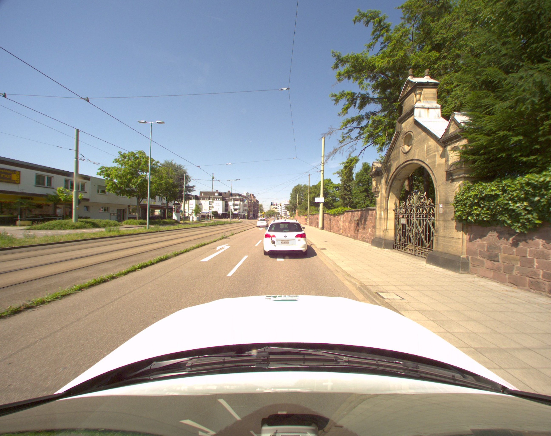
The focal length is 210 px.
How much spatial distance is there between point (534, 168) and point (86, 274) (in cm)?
1000

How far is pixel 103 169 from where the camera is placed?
29.4 metres

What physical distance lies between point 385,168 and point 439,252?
4.69 meters

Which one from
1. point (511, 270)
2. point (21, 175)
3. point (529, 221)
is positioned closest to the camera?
point (529, 221)

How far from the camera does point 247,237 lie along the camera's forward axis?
1583 cm

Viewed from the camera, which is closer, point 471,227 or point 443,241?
point 471,227

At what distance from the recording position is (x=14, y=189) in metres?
22.1

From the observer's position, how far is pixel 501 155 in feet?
15.8

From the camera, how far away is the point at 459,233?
557 centimetres

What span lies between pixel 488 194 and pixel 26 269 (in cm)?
1182

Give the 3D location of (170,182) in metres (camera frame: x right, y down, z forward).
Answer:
(-18.17, -5.61, 34.43)

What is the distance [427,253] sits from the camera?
6504 mm

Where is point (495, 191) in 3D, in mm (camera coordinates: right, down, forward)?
(4593, -530, 4376)

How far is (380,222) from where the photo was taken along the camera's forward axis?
10.1m

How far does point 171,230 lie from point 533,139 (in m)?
23.6

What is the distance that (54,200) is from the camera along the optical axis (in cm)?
2485

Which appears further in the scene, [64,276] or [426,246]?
[426,246]

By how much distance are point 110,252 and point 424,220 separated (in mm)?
12109

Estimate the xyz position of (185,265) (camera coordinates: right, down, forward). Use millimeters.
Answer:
(-3091, 1563, 6753)

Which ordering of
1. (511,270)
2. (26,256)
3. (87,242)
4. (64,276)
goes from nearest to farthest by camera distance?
(511,270) < (64,276) < (26,256) < (87,242)

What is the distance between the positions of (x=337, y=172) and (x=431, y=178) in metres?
4.96

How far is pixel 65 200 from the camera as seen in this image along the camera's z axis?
969 inches
